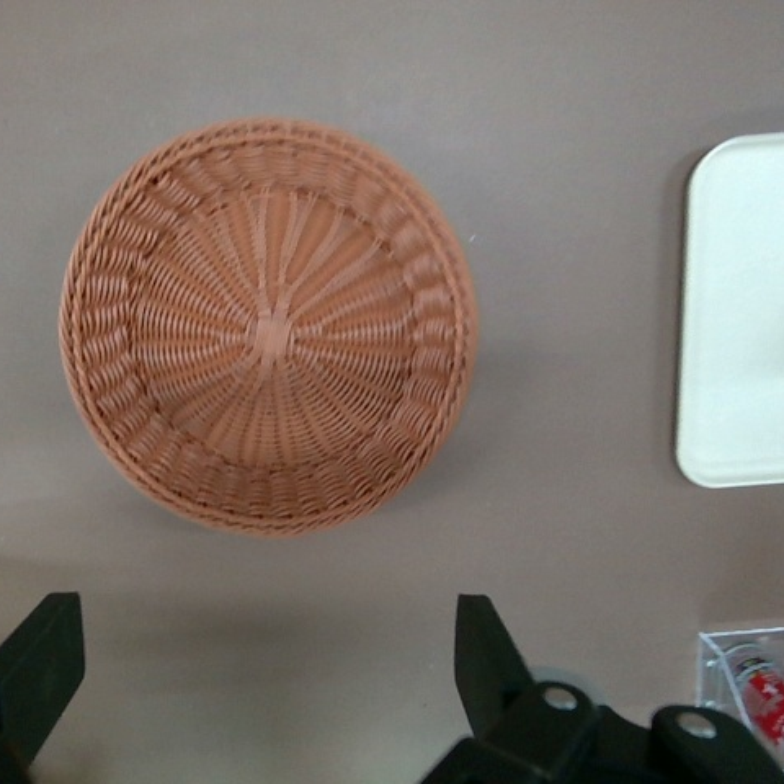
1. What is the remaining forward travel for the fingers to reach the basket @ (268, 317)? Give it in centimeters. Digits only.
33.4
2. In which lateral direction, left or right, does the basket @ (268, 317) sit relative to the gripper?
left
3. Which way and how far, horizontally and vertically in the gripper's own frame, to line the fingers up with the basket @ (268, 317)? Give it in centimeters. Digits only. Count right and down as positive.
-2.6, -6.1
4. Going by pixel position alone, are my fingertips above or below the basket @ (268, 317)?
below
